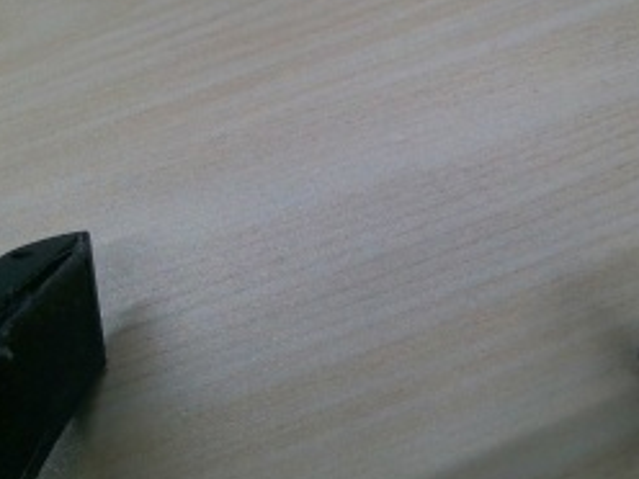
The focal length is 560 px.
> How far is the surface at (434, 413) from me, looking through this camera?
About 3.8 inches.
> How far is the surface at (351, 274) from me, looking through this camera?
About 4.2 inches.
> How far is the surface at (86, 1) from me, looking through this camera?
About 5.4 inches.
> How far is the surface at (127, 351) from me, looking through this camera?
About 4.0 inches.
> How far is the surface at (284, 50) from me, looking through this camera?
About 5.1 inches.
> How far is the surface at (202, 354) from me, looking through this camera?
About 4.0 inches.
